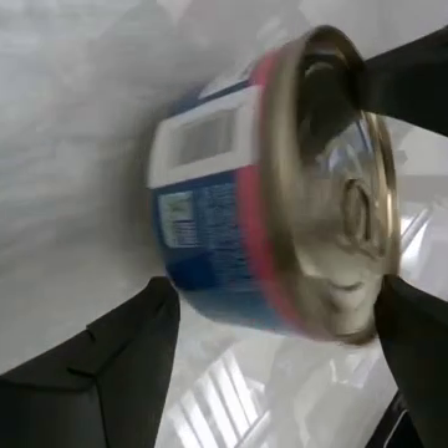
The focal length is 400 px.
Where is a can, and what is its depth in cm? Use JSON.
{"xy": [273, 174], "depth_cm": 8.8}
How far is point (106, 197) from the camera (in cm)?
11.3
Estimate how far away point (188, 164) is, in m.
0.102
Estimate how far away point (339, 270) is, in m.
0.107
